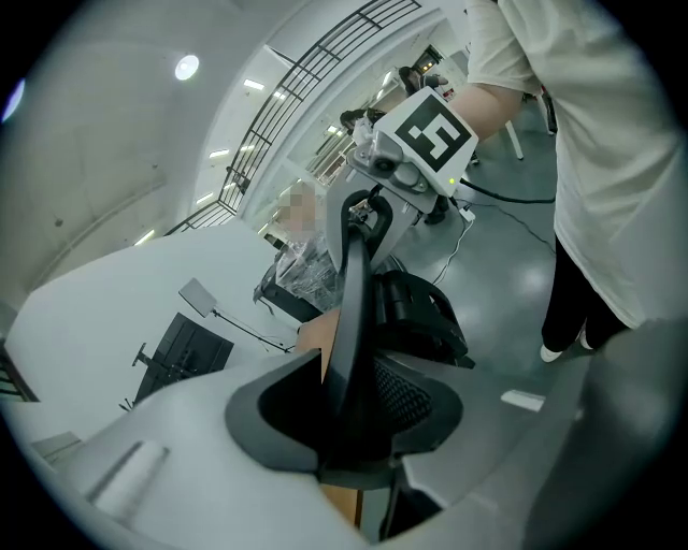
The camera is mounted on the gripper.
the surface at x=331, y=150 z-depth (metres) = 4.975
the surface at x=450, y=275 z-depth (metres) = 1.231
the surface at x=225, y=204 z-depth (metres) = 4.652
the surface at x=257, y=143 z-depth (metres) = 3.451
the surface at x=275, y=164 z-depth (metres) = 3.641
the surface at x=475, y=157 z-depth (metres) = 1.649
